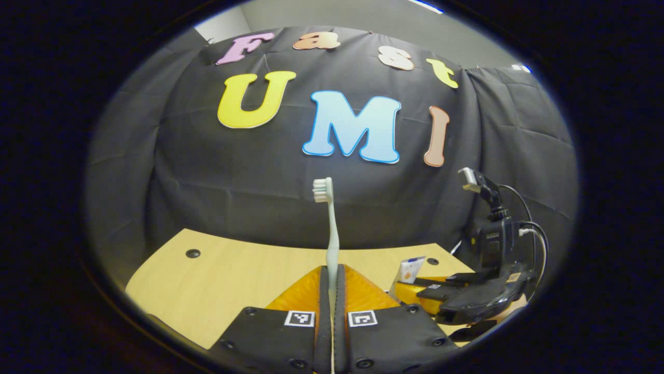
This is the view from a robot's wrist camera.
[INFO] the spot at pixel (352, 120) z distance from camera: 628 mm.
[INFO] farthest of the spot at pixel (384, 115) and the spot at pixel (324, 294): The spot at pixel (384, 115).
[INFO] the spot at pixel (237, 82) distance from lens: 527 mm.
[INFO] depth at the spot at pixel (342, 219): 686 mm.
[INFO] the spot at pixel (204, 165) camera range: 575 mm.
[INFO] the spot at pixel (376, 152) depth estimate: 660 mm.
